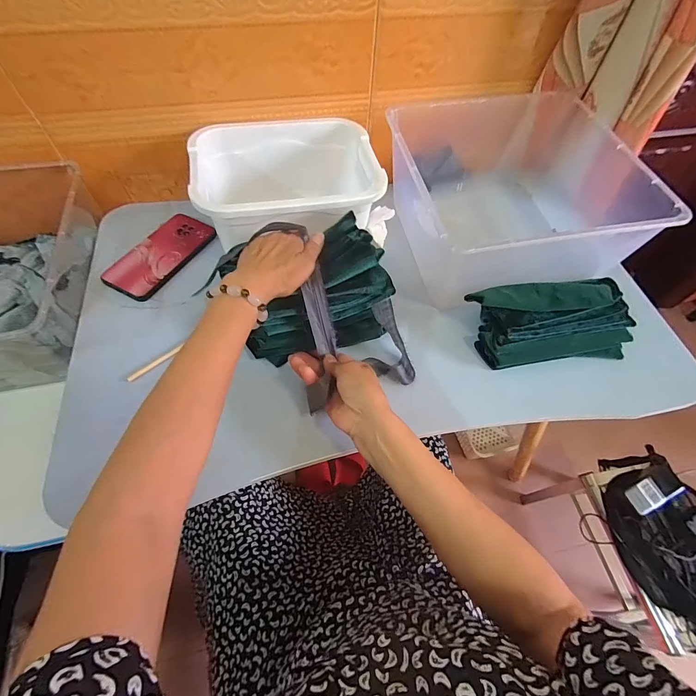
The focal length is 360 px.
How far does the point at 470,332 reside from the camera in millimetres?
497

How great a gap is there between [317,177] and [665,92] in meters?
0.477

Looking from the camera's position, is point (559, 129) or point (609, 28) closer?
point (609, 28)

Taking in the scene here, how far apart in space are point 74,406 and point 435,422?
1.375 feet

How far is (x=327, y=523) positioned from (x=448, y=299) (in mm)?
449

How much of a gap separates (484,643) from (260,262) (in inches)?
14.53

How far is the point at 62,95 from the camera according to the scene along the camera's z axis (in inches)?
17.17

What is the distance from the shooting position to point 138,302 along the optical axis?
47.7 cm

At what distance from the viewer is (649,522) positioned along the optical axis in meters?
0.717

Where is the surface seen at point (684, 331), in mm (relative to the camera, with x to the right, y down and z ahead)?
(1242, -62, 1310)

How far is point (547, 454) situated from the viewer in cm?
104.6

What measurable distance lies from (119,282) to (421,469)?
0.458m

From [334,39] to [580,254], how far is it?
0.451 meters

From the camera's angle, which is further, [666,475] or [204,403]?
[666,475]

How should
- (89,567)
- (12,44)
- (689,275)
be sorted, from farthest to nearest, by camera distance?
(689,275)
(12,44)
(89,567)

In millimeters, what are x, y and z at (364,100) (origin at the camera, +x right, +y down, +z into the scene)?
(25, -363, 522)

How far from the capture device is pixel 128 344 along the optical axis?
0.442 m

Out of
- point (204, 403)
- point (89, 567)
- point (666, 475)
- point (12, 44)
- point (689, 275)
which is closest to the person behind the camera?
point (89, 567)

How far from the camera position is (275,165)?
0.558 meters

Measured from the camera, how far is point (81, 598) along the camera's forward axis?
0.193m

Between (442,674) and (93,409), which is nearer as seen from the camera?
(442,674)

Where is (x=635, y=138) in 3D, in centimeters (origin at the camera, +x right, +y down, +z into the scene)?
(40.7, -29.6, 50.2)

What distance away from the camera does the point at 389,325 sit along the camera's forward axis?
440mm
